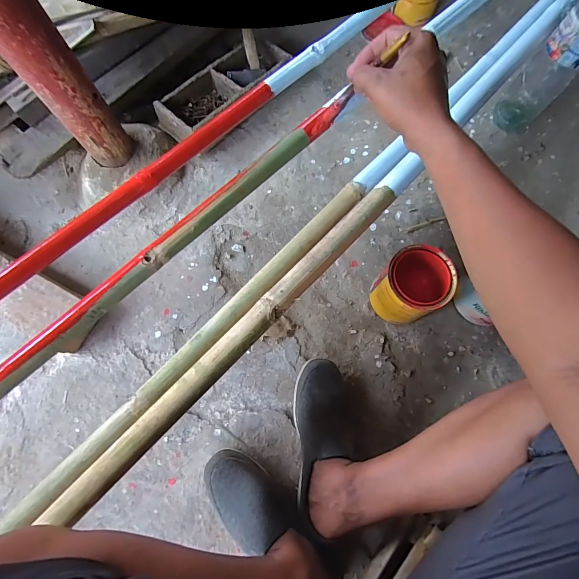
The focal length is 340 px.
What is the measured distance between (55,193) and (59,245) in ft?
1.014

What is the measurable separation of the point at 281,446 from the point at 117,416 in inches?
11.61

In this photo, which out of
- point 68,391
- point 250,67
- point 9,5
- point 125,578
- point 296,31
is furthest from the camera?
point 296,31

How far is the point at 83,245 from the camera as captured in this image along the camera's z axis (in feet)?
2.203

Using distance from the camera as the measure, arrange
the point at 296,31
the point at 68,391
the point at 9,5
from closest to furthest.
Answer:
the point at 9,5, the point at 68,391, the point at 296,31

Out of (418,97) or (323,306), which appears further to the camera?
(323,306)

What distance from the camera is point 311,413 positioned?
1.811 feet

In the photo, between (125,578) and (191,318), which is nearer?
(125,578)

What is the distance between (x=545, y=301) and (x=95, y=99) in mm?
642

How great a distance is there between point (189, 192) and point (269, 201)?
0.162m

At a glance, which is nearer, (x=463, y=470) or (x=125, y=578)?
(x=125, y=578)

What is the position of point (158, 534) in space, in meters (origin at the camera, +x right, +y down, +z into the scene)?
(-0.216, 0.403, 0.567)

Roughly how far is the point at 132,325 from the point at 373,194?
487 millimetres

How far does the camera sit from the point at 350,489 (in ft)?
1.572

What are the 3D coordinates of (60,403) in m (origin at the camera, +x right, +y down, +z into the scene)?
(-0.410, 0.204, 0.616)

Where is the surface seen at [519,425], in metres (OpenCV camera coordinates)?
(0.250, 0.147, 0.374)

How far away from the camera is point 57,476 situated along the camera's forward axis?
0.387 m

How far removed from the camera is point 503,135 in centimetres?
76.2

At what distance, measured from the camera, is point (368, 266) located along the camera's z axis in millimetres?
682

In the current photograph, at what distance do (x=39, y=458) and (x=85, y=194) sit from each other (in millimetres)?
484

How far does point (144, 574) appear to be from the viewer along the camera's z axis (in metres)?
0.309

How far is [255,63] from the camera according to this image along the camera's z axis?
73.9cm

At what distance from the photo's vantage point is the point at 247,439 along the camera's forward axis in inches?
23.66
